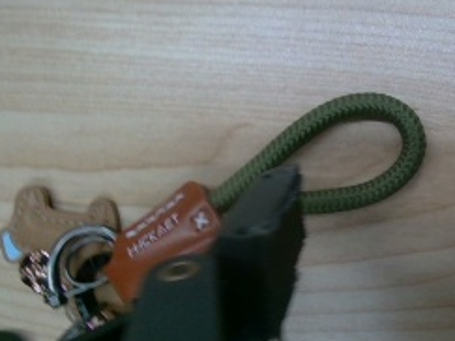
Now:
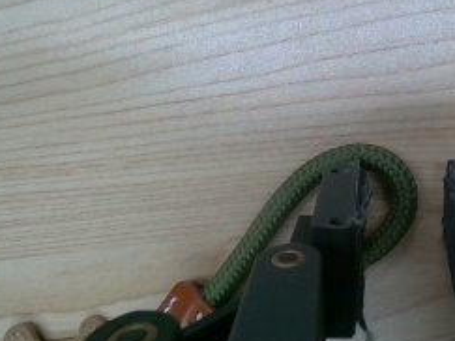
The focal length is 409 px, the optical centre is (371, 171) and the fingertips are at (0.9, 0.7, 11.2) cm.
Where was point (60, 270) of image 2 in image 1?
[76, 129]
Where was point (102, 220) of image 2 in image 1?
[125, 87]
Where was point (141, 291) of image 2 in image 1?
[146, 161]
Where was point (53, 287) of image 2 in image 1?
[65, 144]
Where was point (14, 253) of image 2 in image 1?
[36, 106]
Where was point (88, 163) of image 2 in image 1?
[124, 32]
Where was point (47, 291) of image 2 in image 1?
[59, 147]
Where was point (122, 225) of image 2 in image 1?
[143, 96]
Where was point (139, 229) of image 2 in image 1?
[157, 102]
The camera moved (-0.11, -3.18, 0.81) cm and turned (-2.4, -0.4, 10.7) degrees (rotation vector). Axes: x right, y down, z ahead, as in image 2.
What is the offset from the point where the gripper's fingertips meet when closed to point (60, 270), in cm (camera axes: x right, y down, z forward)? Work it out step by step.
In image 1: (76, 129)
Lens distortion: small
With the camera's turn undone = (76, 129) rotated by (2.4, 0.4, -10.7) degrees = (75, 167)
Disparity in y = 167 - 270 = -103 px
Pixels from centre = 167 - 171 = -4 px
Depth = (focal length * move down - pixels from centre * move ahead) / disparity = (409 * (-3.18) - (-4) * 0.81) / (-103) = (-1300.62 - (-3.24)) / (-103) = -1297.38 / (-103) = 12.6 cm
Right of the camera = (x - centre x) * depth / focal length = (60 - 371) * 12.6 / 409 = -9.6 cm
Down from the camera = (y - centre y) * depth / focal length = (270 - 171) * 12.6 / 409 = 3.0 cm
From the fingertips = (right, down, depth) - fingertips = (-9.6, 3.0, 12.6) - (0.9, 0.7, 11.2) = (-10.5, 2.3, 1.4) cm
Between the fingers? no
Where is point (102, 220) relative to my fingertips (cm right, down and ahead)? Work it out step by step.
In image 1: (125, 87)
Lens distortion: small
With the camera's turn undone = (125, 87) rotated by (2.4, 0.4, -10.7) degrees = (114, 117)
Disparity in y = 117 - 220 = -103 px
Pixels from centre = 117 - 171 = -54 px
Depth = (focal length * move down - pixels from centre * move ahead) / disparity = (409 * (-3.18) - (-54) * 0.81) / (-103) = (-1300.62 - (-43.74)) / (-103) = -1256.88 / (-103) = 12.2 cm
Right of the camera = (x - centre x) * depth / focal length = (102 - 371) * 12.2 / 409 = -8.0 cm
Down from the camera = (y - centre y) * depth / focal length = (220 - 171) * 12.2 / 409 = 1.5 cm
From the fingertips = (right, down, depth) - fingertips = (-8.0, 1.5, 12.2) - (0.9, 0.7, 11.2) = (-8.9, 0.8, 1.0) cm
Between the fingers? no
